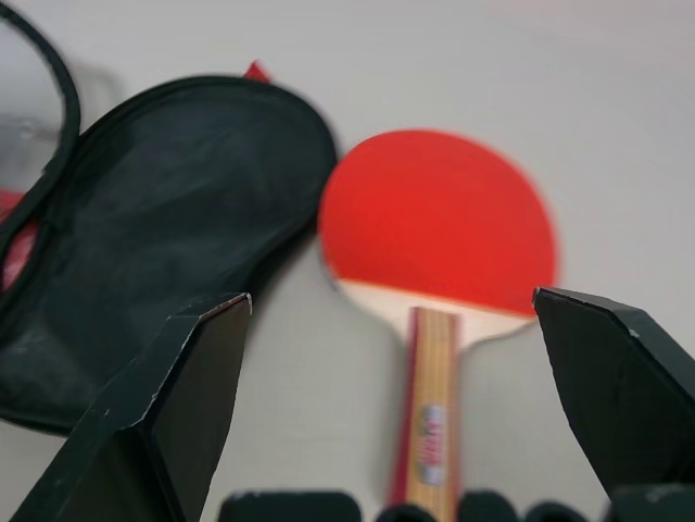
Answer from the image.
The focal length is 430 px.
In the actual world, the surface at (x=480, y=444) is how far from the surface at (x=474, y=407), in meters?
Close to 0.017 metres.

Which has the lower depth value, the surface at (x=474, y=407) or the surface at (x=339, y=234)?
Looks like the surface at (x=474, y=407).

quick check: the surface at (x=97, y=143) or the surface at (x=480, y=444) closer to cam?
Closer: the surface at (x=480, y=444)

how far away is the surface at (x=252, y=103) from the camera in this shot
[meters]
Somewhere near 0.304 metres.

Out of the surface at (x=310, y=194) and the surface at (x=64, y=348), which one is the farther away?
I'd go with the surface at (x=310, y=194).

